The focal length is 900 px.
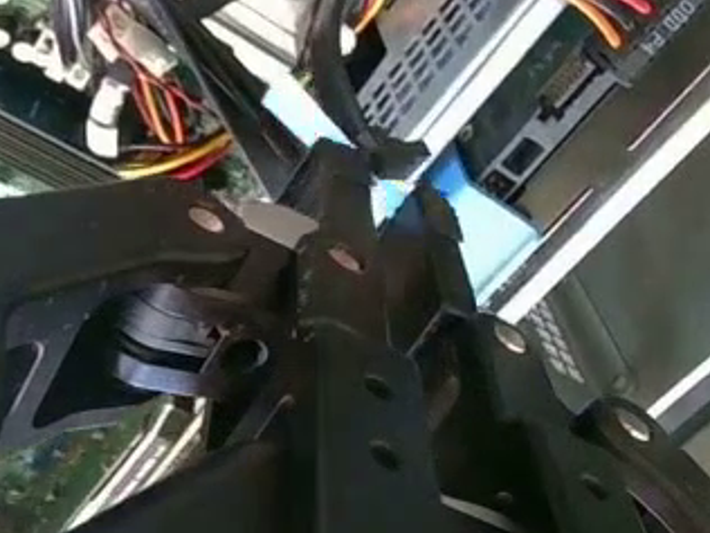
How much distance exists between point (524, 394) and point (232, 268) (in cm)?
4.0

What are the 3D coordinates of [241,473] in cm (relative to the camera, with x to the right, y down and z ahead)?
(-1.0, 1.9, 8.0)

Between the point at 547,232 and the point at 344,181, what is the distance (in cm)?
6.5

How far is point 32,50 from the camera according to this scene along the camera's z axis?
276mm

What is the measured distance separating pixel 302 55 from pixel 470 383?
8.26 inches

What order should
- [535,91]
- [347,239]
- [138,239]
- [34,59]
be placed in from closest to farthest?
[138,239] → [347,239] → [535,91] → [34,59]

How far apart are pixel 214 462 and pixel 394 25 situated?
17.1cm

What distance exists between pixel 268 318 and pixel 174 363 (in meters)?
0.013

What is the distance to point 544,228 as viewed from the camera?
189mm

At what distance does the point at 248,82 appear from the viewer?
0.815 ft

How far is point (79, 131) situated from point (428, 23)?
0.131 m

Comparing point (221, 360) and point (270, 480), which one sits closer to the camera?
point (270, 480)

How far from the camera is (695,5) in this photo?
0.507 feet

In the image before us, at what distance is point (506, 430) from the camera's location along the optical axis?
10.3cm

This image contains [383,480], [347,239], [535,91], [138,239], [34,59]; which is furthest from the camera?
[34,59]

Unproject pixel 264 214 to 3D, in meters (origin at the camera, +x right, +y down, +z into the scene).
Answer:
(-0.012, -0.007, 0.122)

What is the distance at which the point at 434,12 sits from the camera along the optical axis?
21.3cm

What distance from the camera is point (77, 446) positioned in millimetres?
356

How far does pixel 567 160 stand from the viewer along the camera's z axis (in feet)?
0.596

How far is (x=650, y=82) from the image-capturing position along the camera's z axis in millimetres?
173

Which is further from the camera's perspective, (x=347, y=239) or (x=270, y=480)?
(x=347, y=239)

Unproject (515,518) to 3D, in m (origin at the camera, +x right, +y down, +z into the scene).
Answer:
(0.017, 0.026, 0.094)

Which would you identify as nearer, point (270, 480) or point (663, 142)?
point (270, 480)
